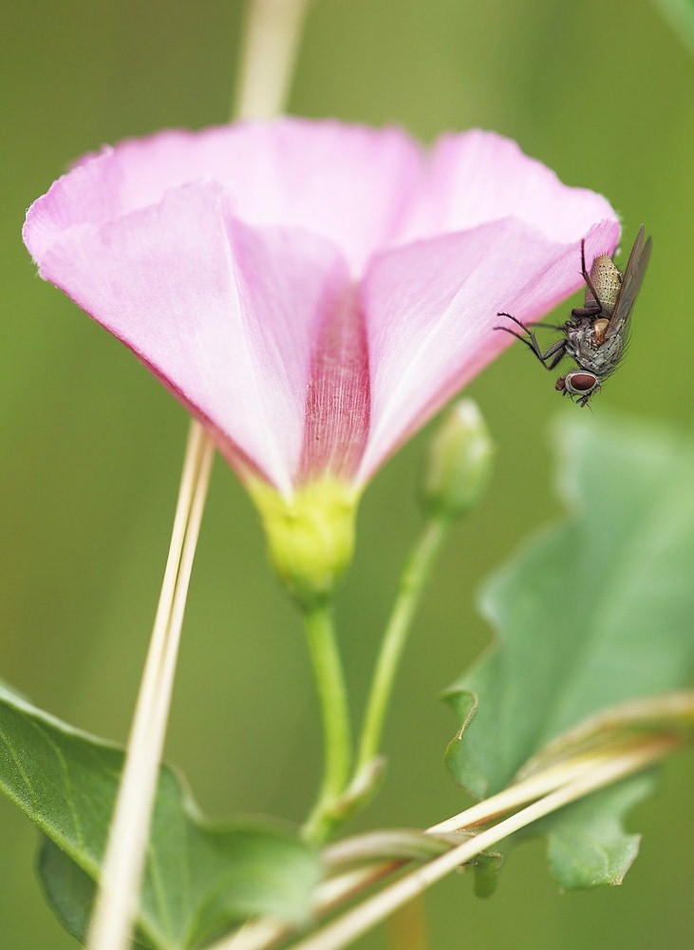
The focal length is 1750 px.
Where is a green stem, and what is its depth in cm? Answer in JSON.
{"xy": [398, 635], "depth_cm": 7.2}
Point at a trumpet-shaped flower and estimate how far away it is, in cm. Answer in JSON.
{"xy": [313, 279], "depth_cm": 6.3}
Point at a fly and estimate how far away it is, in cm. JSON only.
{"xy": [593, 323], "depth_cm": 7.3}
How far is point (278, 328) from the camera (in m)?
0.064
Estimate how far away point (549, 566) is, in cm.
8.0
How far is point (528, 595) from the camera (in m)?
0.079
